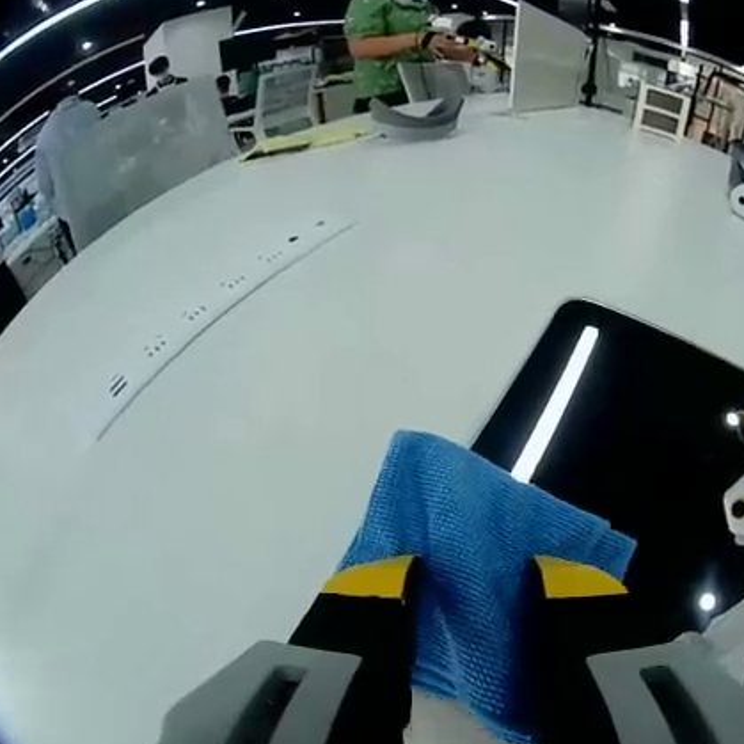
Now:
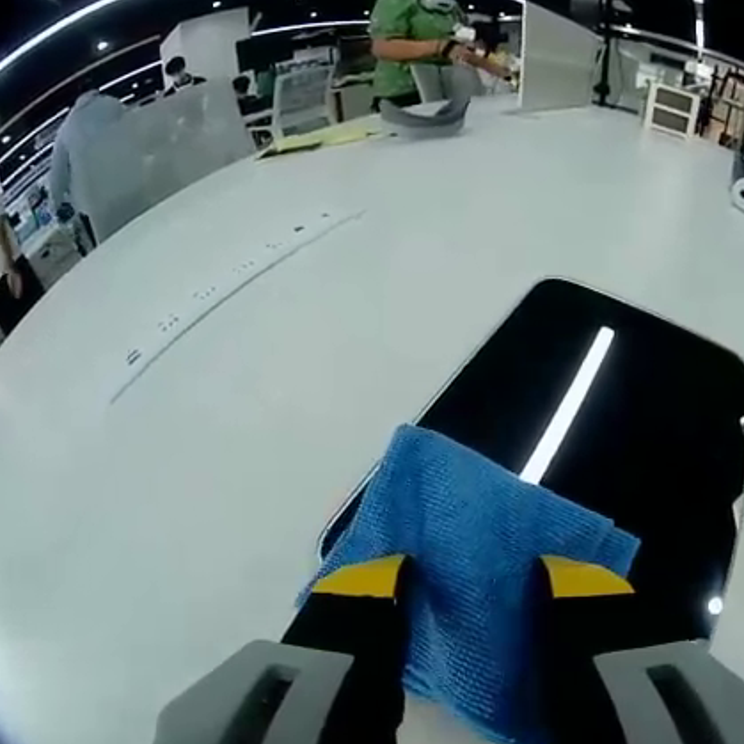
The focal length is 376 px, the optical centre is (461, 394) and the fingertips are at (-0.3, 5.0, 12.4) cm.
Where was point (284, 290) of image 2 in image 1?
[282, 310]
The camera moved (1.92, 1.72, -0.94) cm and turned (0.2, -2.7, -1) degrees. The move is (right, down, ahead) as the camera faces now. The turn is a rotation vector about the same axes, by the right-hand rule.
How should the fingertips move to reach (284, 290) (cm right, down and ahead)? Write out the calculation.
In image 1: (282, 310)
Lens distortion: too large to triangulate
Depth by eye ≈ 25.7 cm
Right of the camera ≈ -13.5 cm
Down from the camera ≈ -8.0 cm
Offset = (right, down, depth) − fingertips = (-13.5, -8.0, 25.7) − (-0.3, 5.0, 12.4) = (-13.2, -13.0, 13.3) cm
Between the fingers? no
